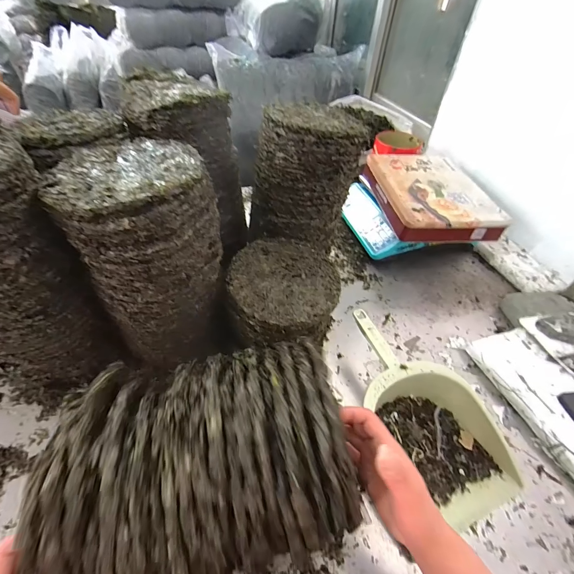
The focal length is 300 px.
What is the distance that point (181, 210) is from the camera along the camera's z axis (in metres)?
0.379

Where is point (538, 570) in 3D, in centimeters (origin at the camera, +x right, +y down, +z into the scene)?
(34.8, 39.3, 41.2)

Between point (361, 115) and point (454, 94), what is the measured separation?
1.180 feet

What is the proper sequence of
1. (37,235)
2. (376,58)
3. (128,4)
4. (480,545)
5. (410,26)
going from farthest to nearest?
1. (128,4)
2. (376,58)
3. (410,26)
4. (480,545)
5. (37,235)

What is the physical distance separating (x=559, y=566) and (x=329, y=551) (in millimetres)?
326

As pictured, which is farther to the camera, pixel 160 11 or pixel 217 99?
pixel 160 11

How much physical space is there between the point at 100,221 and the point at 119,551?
1.019 ft

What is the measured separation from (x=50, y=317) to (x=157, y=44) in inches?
98.60

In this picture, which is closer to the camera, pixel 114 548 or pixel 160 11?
pixel 114 548

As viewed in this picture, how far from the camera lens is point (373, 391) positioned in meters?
0.484

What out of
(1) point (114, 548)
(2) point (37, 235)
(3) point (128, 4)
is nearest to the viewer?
(1) point (114, 548)

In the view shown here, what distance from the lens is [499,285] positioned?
844 mm

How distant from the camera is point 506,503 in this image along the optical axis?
46.6cm

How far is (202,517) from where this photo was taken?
9.07 inches

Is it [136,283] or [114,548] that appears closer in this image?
[114,548]

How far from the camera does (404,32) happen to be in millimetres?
1425

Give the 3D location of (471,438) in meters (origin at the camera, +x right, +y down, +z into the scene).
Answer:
(0.323, 0.266, 0.521)

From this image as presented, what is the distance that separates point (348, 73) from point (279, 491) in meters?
2.008

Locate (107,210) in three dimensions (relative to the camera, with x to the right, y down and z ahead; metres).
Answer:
(-0.199, -0.086, 0.330)

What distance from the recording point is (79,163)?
0.411 meters

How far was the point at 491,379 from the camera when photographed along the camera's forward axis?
0.615 meters

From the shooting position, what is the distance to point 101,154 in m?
0.434

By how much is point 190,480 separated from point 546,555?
537 millimetres
